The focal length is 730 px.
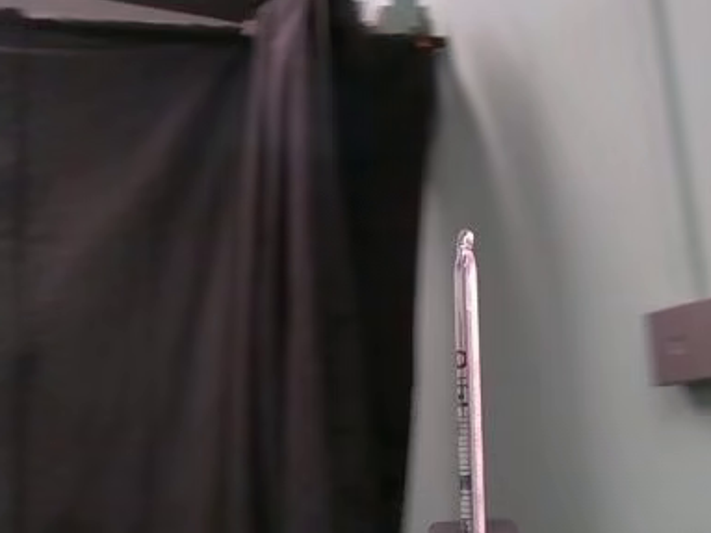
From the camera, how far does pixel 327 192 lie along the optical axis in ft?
3.491

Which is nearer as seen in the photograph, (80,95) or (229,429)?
(229,429)

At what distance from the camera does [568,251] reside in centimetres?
102.4

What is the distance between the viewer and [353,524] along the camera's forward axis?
3.090 ft

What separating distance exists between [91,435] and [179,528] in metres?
0.197

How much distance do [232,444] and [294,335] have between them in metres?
0.212

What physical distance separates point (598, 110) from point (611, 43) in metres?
0.089

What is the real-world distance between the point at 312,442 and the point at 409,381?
1.204ft

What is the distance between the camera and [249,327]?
43.84 inches

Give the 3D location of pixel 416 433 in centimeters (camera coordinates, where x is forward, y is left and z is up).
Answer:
(133.4, -11.4, -30.7)

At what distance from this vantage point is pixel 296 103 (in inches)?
43.67

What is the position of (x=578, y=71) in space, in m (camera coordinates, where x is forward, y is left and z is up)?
(1.022, -0.319, 0.279)

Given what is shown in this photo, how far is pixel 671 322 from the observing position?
78.8 cm

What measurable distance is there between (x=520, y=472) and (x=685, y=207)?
0.494m

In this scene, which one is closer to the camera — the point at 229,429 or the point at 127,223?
the point at 229,429

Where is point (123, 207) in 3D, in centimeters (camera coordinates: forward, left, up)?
(124.6, 37.8, 9.7)

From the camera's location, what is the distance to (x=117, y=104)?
1291mm

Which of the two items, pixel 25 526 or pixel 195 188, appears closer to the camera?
pixel 25 526

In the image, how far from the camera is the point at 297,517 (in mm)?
927

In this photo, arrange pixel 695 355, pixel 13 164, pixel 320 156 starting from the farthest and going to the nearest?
pixel 13 164
pixel 320 156
pixel 695 355

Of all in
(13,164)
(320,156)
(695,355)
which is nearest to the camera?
(695,355)

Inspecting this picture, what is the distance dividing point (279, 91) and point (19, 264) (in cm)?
49.1

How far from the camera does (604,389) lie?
3.073ft
